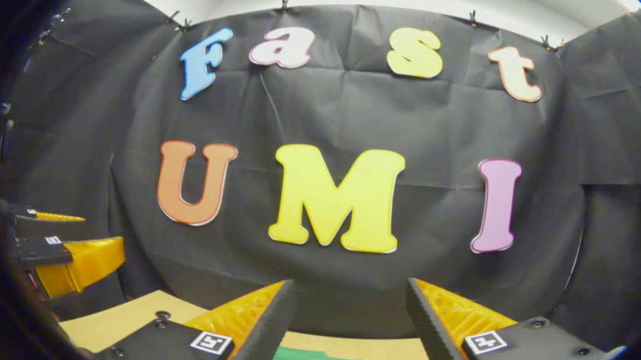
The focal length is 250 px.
farther from camera: the point at (186, 238) or the point at (397, 322)?
the point at (186, 238)

I need to know which is nearer the camera, the point at (427, 276) or the point at (193, 149).
the point at (427, 276)

Guess how far the point at (510, 248) is from the lens.
about 50.8 cm

How far is the point at (454, 109) from me, looking through this camera?
about 60.8 cm

need distance the point at (427, 276) to the point at (397, 322)
about 18.9 cm

How far is it from the point at (454, 109) over to the point at (193, 149)?
about 82.0 cm

Distance of the point at (492, 246) from the lens?
about 51.8 cm

Work out how far the point at (492, 246) is from the point at (510, 248).
about 7.4 cm

